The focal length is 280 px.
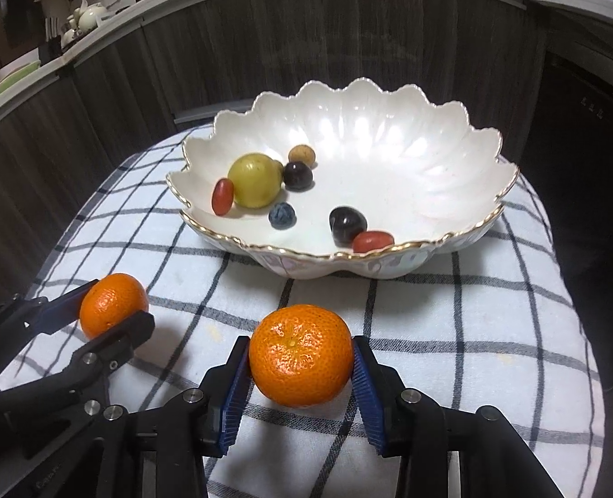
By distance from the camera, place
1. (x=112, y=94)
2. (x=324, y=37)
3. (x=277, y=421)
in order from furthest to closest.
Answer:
(x=112, y=94) > (x=324, y=37) > (x=277, y=421)

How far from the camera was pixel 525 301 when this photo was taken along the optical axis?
15.2cm

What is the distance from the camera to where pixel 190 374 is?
0.510 feet

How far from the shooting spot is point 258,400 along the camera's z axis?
0.142 meters

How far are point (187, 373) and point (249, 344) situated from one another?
3.21 inches

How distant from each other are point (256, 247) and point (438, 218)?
0.152m

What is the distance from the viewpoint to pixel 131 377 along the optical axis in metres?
0.154

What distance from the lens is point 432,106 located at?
255mm

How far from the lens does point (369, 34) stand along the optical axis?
470mm

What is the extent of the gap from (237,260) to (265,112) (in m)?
0.191

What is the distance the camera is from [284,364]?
9.4 centimetres

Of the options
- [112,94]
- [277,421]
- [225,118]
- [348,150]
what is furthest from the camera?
[112,94]

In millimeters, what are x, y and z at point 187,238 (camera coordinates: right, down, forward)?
(-109, -11, 242)

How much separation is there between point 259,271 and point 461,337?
0.150 metres

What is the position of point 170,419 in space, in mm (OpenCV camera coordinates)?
(-37, 46, 59)

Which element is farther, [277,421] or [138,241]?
[138,241]

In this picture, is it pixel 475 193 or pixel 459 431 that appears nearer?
pixel 459 431

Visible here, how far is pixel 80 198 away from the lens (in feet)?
2.416

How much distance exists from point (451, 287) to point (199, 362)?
17.9 cm

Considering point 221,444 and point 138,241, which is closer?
point 221,444

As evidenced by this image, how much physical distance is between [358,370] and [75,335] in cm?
24.6

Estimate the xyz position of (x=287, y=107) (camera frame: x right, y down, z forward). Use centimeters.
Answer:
(-2.2, -17.2, 30.7)

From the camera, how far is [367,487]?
0.100m
